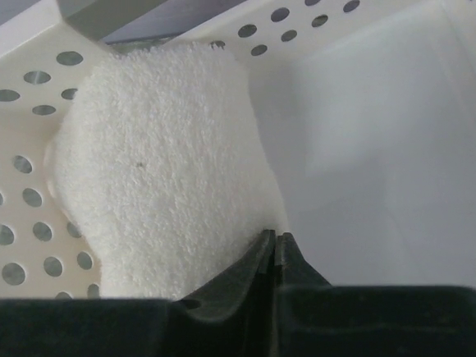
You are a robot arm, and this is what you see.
For alignment with the towel near <164, 188>, would you move the gripper left or right? left
